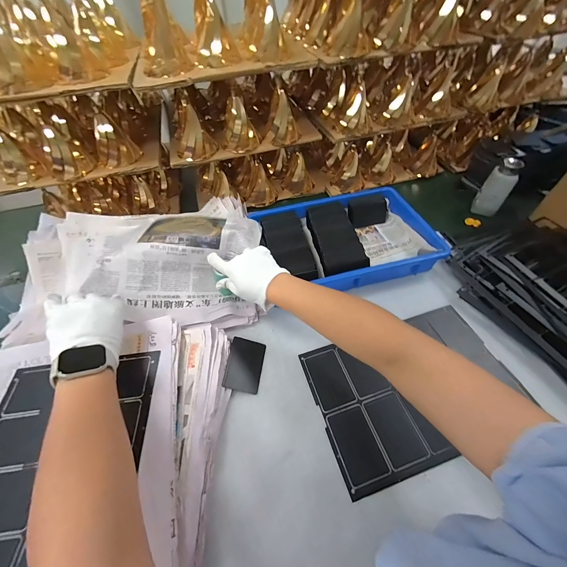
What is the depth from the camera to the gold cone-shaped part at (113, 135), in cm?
54.2
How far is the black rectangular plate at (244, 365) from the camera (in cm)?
42.7
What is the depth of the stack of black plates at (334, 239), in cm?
56.5
